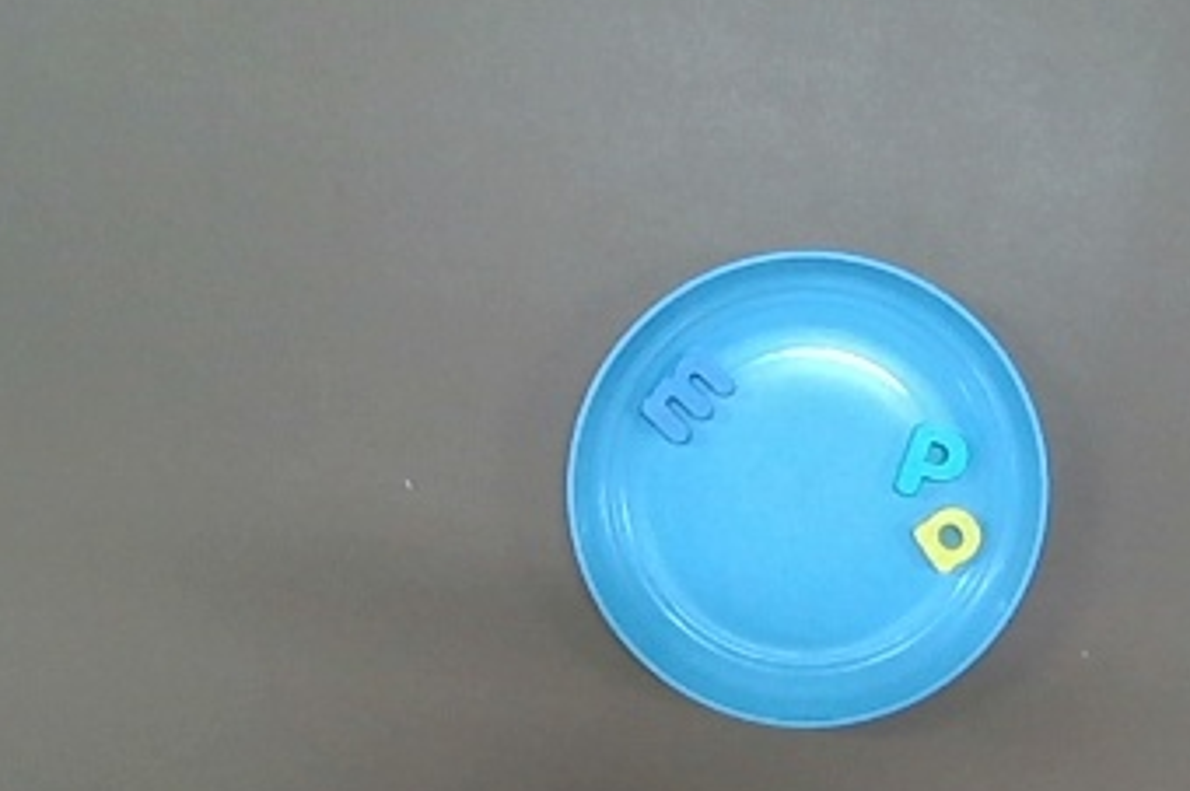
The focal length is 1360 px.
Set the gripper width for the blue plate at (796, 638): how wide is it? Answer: around 19.9 cm
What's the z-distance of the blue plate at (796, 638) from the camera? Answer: around 58.7 cm
